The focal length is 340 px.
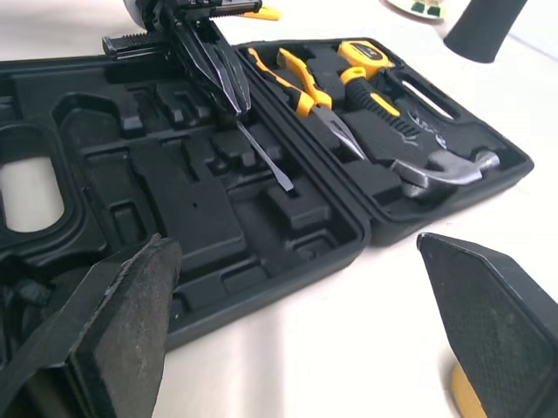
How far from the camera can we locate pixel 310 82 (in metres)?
0.290

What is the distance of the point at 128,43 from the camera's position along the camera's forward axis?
25.0 centimetres

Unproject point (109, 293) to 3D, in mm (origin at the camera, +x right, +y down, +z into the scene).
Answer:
(-32, 15, 63)

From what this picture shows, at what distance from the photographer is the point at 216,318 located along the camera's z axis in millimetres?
148

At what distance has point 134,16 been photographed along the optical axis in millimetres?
262

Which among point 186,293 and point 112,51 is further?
point 112,51

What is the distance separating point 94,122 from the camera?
9.13 inches

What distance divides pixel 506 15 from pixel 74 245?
0.567m

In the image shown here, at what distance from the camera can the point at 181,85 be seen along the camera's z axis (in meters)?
0.264

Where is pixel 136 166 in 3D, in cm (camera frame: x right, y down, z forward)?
(-8.6, -2.7, 20.3)

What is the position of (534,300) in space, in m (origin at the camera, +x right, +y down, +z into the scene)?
(0.046, 0.016, 0.061)

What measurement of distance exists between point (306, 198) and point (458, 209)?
0.351ft

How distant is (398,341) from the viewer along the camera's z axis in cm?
17.9

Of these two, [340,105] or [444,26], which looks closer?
[340,105]

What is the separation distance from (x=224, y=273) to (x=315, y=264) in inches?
1.88

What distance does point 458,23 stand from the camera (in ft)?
1.614

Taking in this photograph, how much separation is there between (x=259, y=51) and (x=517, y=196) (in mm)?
261

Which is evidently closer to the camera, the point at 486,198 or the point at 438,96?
the point at 486,198

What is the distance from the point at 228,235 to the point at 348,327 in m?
0.080

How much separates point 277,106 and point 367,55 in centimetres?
14.8

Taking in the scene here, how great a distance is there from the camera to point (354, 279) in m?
0.199

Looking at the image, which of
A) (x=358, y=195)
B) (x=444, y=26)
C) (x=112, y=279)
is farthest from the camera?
(x=444, y=26)

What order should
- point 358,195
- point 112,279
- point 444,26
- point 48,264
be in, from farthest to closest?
point 444,26 > point 358,195 > point 48,264 > point 112,279
